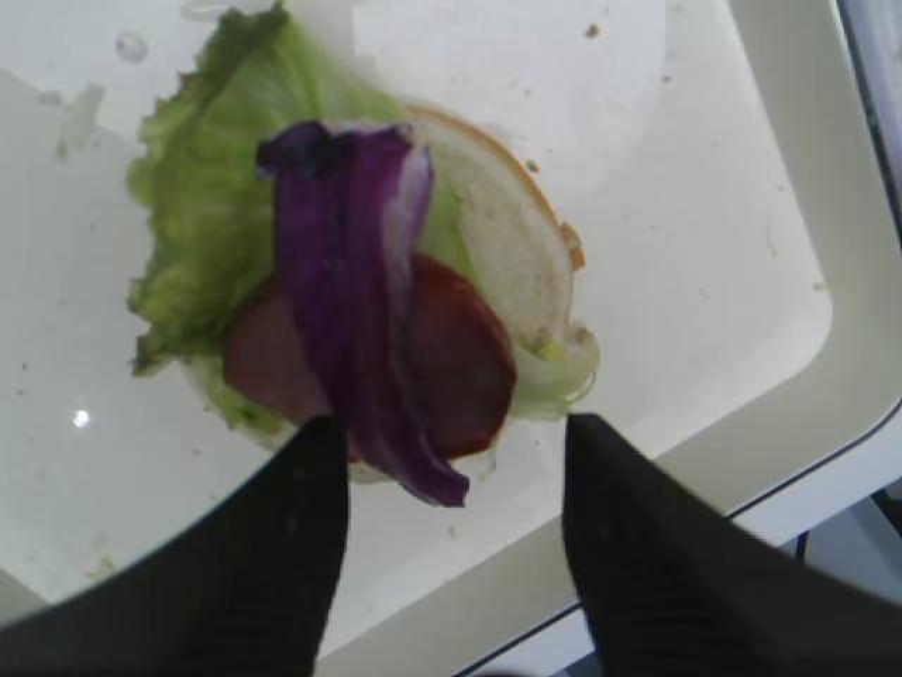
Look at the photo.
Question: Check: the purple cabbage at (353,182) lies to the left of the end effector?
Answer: yes

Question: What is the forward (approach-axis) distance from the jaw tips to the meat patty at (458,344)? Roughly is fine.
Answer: around 2 centimeters

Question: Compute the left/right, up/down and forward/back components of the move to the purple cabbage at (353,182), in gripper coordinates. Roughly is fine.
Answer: 2 centimeters left, 5 centimeters up, 1 centimeter forward

